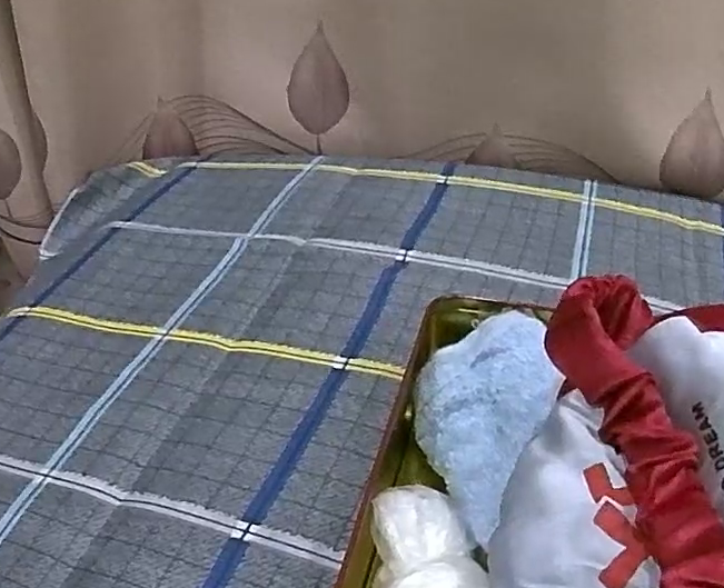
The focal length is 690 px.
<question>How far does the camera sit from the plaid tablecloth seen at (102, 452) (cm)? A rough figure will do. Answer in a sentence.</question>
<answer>Its depth is about 29 centimeters.</answer>
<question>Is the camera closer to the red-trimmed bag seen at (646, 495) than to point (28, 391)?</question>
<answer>Yes.</answer>
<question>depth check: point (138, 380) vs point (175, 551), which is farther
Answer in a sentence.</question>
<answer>It would be point (138, 380).</answer>
